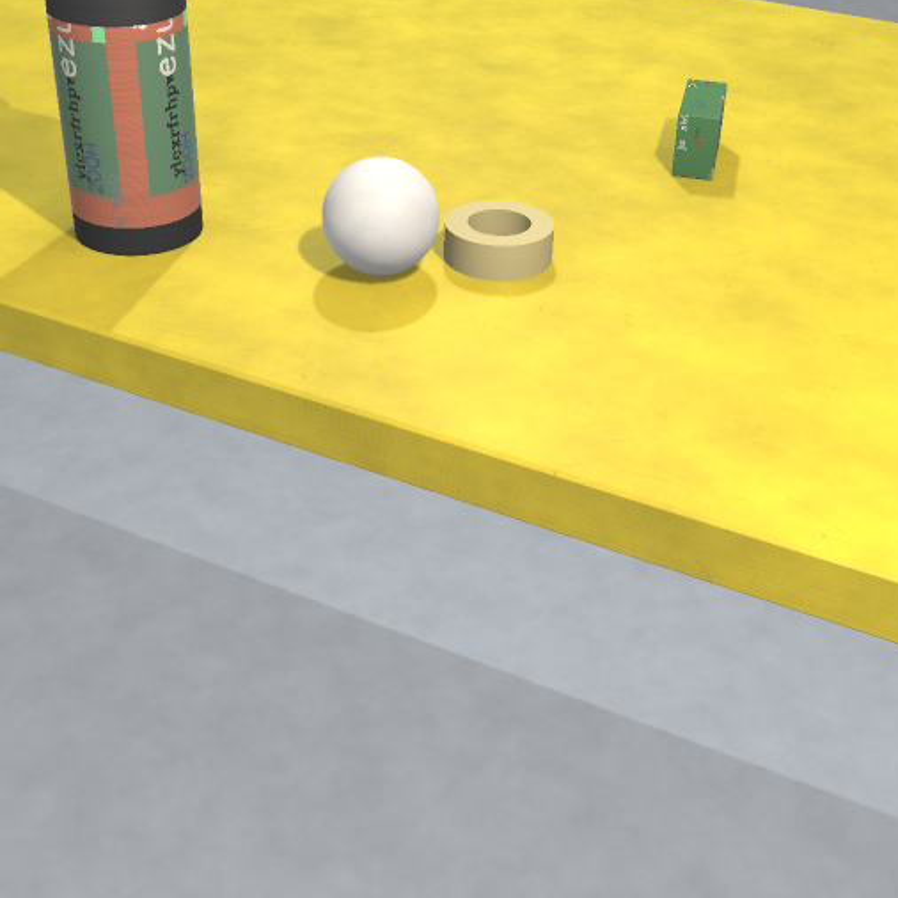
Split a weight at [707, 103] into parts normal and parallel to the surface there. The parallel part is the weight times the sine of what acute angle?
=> 0°
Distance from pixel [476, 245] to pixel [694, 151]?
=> 18.5 centimetres
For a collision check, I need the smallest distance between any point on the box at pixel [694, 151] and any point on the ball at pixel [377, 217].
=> 17.9 centimetres
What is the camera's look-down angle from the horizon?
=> 34°
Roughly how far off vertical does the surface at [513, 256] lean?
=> 0°
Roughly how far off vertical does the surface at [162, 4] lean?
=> 0°
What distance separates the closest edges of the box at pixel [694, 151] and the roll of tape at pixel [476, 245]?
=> 12.5 centimetres
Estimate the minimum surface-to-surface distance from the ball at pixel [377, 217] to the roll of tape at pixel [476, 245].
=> 0.7 centimetres
